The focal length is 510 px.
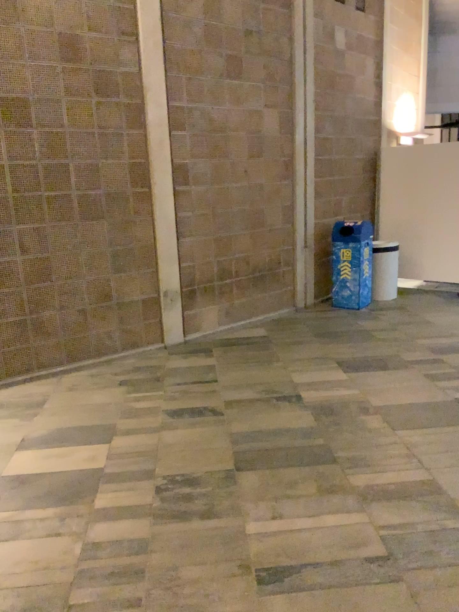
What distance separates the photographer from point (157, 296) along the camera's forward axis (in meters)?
4.93

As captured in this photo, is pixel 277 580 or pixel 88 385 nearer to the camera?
pixel 277 580

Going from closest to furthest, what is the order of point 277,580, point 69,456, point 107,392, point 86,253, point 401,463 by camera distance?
point 277,580
point 401,463
point 69,456
point 107,392
point 86,253

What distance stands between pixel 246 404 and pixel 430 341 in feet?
6.78

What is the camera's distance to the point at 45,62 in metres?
4.03

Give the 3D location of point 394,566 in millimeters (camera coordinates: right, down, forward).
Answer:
(699, 1126, 2137)

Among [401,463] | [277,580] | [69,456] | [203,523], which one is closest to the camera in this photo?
[277,580]

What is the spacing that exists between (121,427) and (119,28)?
3303 millimetres

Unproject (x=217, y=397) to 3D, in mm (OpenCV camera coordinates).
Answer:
(-84, 747, 3881)

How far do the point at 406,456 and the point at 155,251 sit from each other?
2.90 m

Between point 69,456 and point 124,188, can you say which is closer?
point 69,456

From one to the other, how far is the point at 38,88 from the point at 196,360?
2625 millimetres

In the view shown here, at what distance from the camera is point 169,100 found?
473 cm

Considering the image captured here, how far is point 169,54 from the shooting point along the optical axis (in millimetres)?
4664

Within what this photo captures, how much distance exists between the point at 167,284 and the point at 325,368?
1.71 metres

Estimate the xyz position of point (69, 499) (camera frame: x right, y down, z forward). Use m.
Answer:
(-0.84, 1.06, 2.68)

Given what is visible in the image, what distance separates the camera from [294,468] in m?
2.88

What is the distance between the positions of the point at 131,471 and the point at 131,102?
3168 millimetres

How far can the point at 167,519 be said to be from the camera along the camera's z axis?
250 centimetres

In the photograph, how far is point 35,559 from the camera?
227 centimetres

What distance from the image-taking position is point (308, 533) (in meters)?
2.35

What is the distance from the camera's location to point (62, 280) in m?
4.43

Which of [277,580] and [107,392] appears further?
[107,392]
